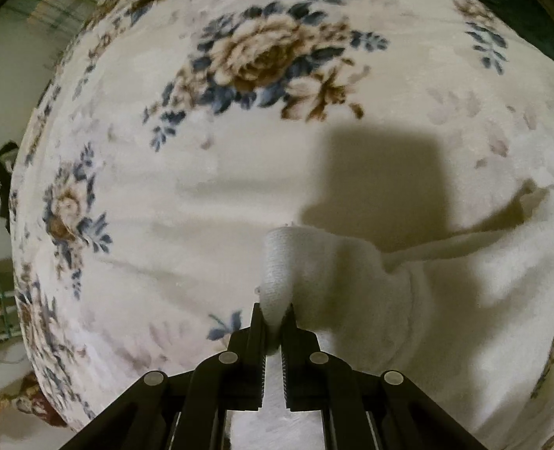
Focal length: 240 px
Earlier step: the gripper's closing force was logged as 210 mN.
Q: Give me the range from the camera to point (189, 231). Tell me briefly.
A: Roughly 22.8 centimetres from the viewpoint.
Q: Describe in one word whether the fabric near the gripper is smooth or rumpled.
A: Rumpled
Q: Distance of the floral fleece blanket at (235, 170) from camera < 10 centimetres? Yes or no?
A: no
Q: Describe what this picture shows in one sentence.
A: A black two-fingered gripper is at a raised fold of a cream fabric with a plain pale side and a side printed with brown and blue-grey flowers.
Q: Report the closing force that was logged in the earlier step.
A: The logged closing force was 210 mN.
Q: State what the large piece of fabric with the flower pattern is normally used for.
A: It is normally used as a soft covering, for example to keep someone warm.
